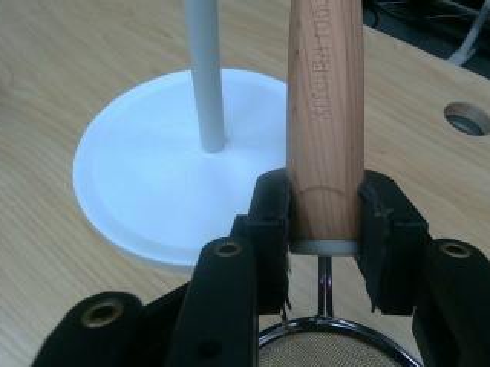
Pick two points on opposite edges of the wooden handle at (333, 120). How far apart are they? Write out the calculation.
True size: about 2.2 cm
Edges: (288, 120), (362, 120)
Size in the image = 362 - 288 = 74 px
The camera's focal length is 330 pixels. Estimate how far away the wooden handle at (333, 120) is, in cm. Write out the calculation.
Distance from the camera = focal length * true size / size in the image = 330 * 2.2 / 74 = 9.8 cm
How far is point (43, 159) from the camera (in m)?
0.263
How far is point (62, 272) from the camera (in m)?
0.210
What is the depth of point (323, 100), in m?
0.094
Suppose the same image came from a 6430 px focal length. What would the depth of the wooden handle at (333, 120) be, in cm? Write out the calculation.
Distance from the camera = focal length * true size / size in the image = 6430 * 2.2 / 74 = 191.2 cm
